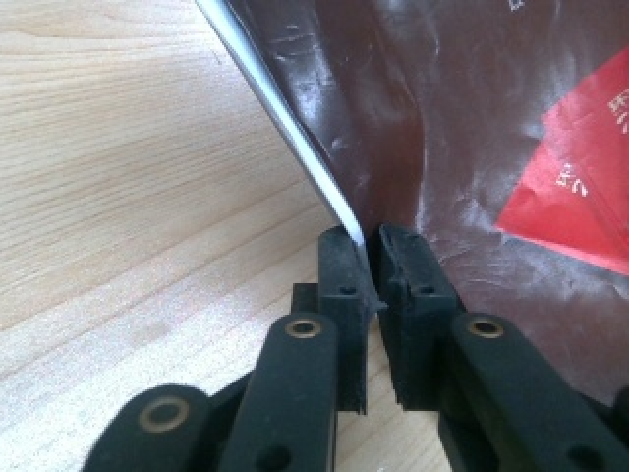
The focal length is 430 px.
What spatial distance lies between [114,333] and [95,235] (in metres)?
0.030

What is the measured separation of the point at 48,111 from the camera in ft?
0.460

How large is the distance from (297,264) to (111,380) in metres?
0.059

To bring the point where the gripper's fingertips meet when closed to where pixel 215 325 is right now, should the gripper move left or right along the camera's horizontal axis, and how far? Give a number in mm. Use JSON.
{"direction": "left", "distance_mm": 39}

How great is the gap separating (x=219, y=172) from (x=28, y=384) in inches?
3.09

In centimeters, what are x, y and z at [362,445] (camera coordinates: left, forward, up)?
(-1.2, 11.0, -5.4)

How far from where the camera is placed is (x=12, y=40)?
15.2 centimetres

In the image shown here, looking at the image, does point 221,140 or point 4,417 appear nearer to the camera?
point 4,417

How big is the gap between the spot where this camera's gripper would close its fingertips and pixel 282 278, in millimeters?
27

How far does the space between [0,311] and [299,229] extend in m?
0.083

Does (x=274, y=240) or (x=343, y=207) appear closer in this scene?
(x=343, y=207)

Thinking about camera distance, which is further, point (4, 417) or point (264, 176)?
point (264, 176)

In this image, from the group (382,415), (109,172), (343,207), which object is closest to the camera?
(343,207)

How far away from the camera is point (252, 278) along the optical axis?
0.127m

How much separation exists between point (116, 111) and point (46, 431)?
100 millimetres

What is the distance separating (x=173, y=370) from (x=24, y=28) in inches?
5.41

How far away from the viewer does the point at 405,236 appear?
0.091 meters

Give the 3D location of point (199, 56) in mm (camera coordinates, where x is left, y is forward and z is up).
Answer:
(45, 168, 71)

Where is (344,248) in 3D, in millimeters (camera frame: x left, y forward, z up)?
(-6, 88, -3)

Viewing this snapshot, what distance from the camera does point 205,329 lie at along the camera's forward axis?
117mm

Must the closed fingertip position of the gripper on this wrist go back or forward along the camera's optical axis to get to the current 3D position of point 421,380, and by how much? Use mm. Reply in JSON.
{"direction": "back", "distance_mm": 43}

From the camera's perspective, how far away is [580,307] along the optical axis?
12.3cm

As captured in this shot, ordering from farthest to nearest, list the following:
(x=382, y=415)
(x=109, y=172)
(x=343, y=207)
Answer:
(x=109, y=172), (x=382, y=415), (x=343, y=207)

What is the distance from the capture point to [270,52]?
81mm

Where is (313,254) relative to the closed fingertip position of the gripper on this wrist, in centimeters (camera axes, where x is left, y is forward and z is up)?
(1.2, 2.1, 0.2)

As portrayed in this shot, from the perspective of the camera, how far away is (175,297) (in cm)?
11.9

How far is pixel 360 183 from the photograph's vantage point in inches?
3.83
